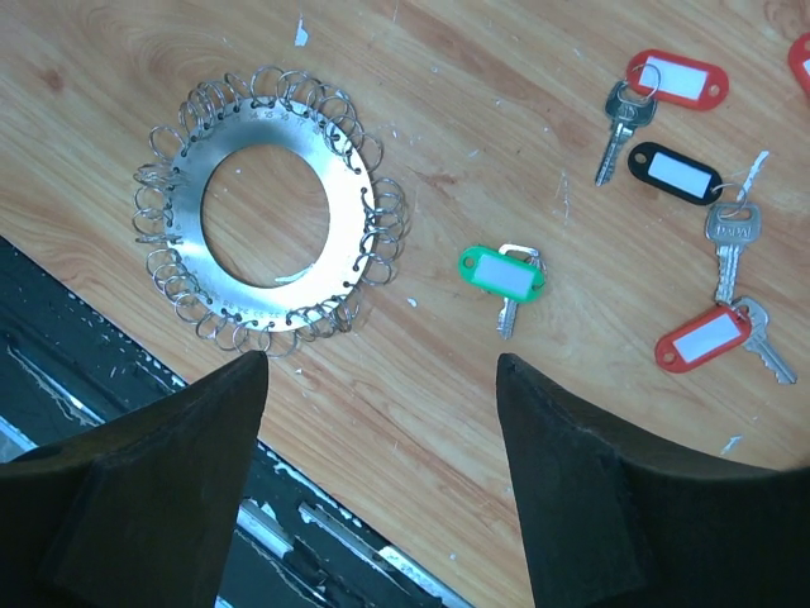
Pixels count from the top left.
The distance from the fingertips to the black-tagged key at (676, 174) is 19.4 centimetres.
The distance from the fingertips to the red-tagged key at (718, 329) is 20.2 centimetres.
